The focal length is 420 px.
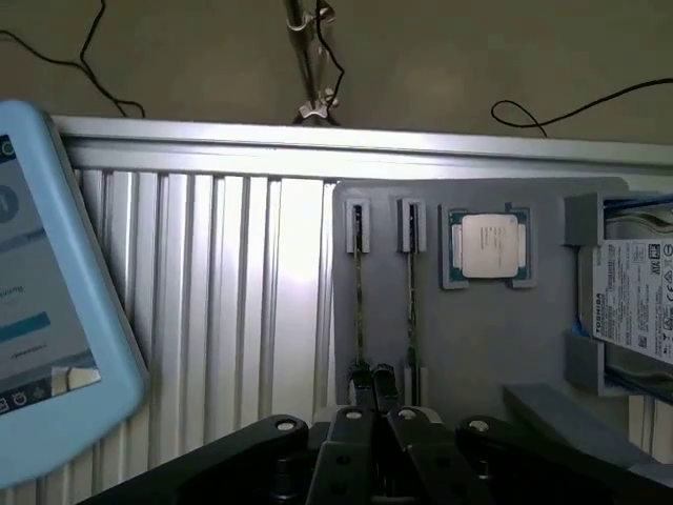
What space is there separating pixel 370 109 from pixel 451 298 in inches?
39.00

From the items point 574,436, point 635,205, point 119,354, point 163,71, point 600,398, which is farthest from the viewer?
point 163,71

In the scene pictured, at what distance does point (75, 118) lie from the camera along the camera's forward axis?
0.289 metres

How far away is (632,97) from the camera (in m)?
1.185

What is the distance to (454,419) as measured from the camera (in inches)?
11.27

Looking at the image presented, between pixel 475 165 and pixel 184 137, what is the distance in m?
0.207

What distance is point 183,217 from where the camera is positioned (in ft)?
0.958

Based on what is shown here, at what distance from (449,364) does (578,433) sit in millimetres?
92

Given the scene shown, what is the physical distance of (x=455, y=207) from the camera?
0.919 ft

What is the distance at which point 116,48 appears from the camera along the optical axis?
1.163m

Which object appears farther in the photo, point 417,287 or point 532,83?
point 532,83

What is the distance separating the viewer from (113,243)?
0.292 meters

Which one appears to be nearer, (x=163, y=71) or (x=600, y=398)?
(x=600, y=398)

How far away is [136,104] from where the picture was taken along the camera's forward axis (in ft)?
3.812

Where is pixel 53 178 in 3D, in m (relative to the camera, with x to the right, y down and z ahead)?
(-0.172, -0.048, 0.249)

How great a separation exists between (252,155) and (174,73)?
3.472 ft

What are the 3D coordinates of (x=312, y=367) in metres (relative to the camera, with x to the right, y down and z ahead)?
(-0.016, 0.079, 0.295)

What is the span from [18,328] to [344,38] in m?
1.151

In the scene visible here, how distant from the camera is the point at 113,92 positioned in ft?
3.815

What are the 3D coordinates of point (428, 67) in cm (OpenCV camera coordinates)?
(26.5, -54.1, 117.5)

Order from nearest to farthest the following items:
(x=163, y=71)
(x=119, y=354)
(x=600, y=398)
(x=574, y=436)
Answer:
(x=574, y=436) → (x=119, y=354) → (x=600, y=398) → (x=163, y=71)

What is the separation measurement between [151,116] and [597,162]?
3.835 ft

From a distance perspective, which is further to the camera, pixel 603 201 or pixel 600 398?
pixel 600 398
